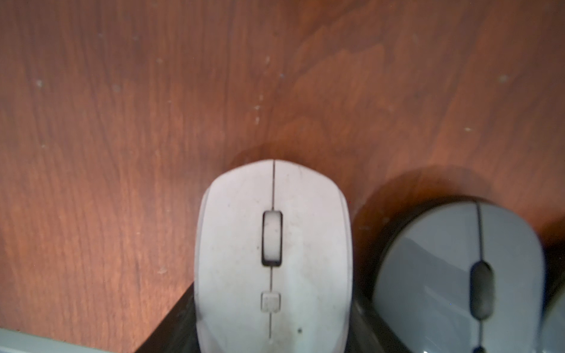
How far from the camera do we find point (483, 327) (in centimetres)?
7.5

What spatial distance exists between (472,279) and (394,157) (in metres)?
0.048

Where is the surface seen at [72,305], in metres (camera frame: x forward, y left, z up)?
(0.107, 0.115, -0.066)

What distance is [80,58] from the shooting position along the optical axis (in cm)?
7.2

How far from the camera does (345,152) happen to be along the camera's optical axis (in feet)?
0.268

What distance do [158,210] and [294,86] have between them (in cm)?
7.8

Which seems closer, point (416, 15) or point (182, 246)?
point (416, 15)

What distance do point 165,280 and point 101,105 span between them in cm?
8.1

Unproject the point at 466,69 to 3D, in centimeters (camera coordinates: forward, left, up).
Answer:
(7.3, -6.5, 3.6)

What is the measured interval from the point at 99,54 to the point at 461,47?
13.0cm

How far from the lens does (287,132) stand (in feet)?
0.261

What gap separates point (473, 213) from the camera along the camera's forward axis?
0.248ft

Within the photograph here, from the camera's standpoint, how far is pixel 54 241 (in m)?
0.096

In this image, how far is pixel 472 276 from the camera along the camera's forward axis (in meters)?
0.074

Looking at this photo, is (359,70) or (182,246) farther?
(182,246)

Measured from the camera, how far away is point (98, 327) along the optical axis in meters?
0.112

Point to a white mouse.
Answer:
[273,261]
